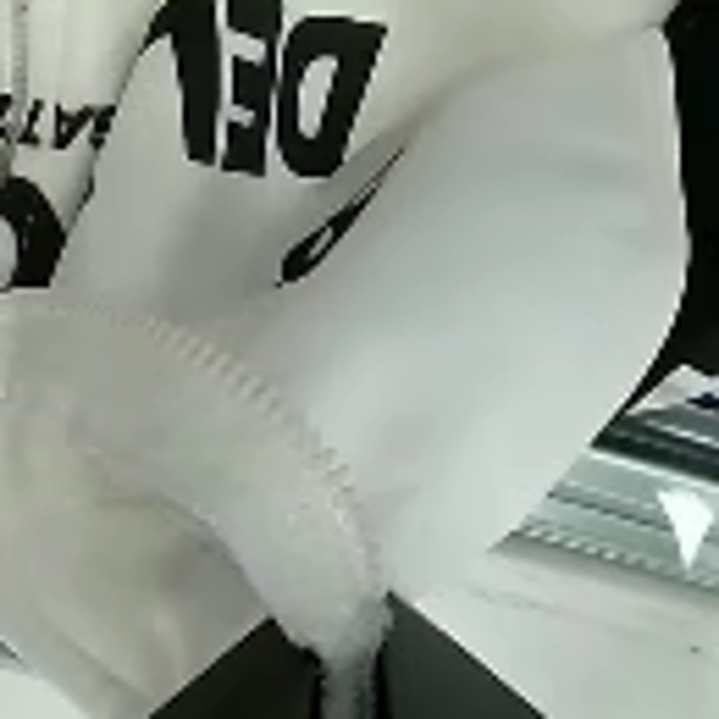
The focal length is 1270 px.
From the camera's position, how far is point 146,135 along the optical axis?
1.139 feet

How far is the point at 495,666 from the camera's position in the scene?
462 millimetres

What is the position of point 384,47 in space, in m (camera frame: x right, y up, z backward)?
(0.006, 0.082, -0.342)

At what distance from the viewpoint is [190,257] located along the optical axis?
356 mm

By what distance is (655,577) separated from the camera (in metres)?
0.44

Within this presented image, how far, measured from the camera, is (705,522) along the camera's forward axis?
1.408 feet

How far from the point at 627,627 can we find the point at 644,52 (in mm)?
207

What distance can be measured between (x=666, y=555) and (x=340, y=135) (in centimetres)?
19.0

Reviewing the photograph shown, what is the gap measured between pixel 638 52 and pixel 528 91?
0.106 feet

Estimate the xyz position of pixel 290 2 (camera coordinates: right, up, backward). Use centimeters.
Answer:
(-1.8, 9.1, -33.6)

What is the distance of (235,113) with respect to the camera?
1.131ft

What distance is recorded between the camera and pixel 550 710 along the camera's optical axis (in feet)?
1.54

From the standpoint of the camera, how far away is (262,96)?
1.127 ft

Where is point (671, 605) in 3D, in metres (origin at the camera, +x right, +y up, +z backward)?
(0.110, -0.087, -0.444)

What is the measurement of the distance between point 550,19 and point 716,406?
0.457ft

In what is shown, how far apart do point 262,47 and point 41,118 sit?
6.5 centimetres

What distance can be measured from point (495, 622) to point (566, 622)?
0.03 meters

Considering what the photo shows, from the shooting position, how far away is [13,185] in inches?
14.14
